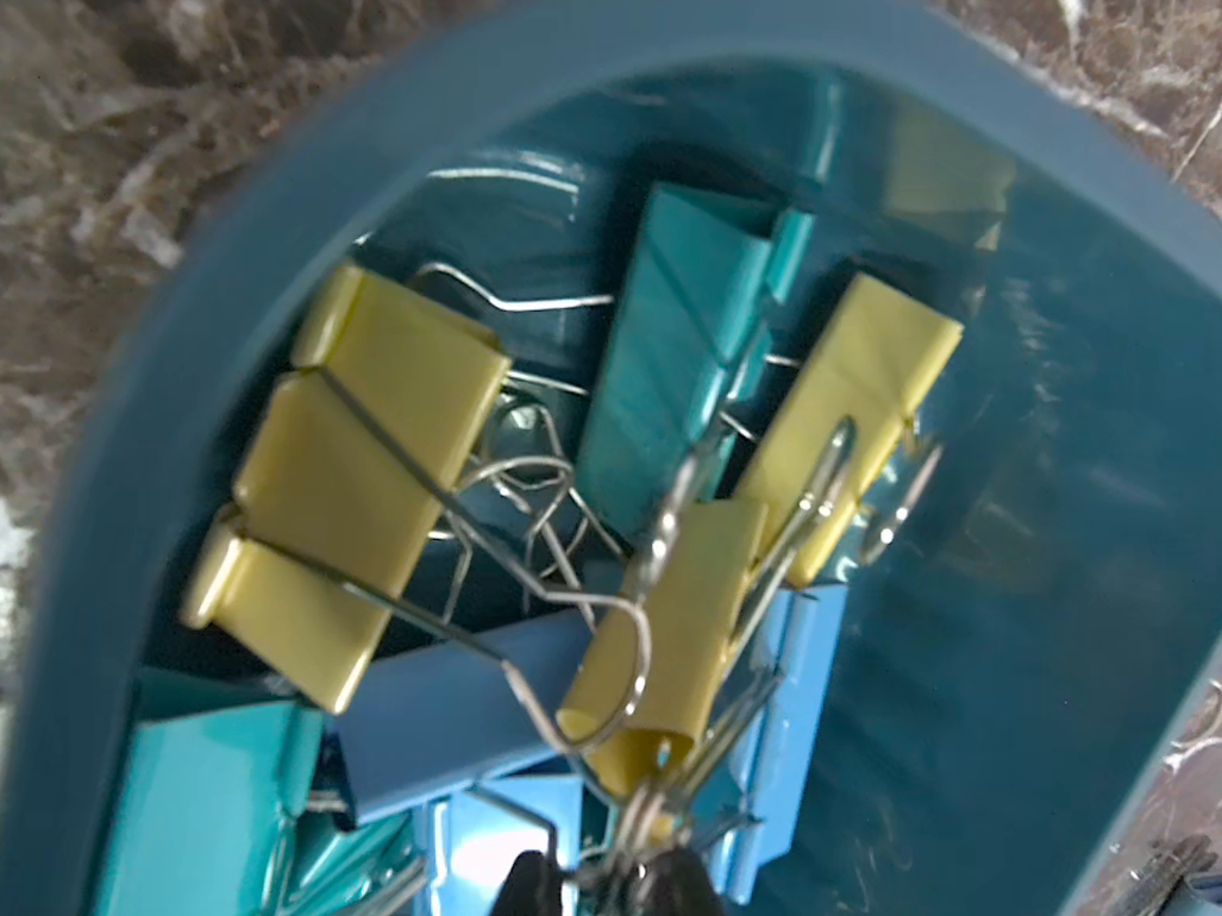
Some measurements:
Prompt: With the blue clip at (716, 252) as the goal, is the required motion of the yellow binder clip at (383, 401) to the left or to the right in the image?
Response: right

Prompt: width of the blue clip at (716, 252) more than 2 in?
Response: no

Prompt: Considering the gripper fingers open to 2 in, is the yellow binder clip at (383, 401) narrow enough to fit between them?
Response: yes

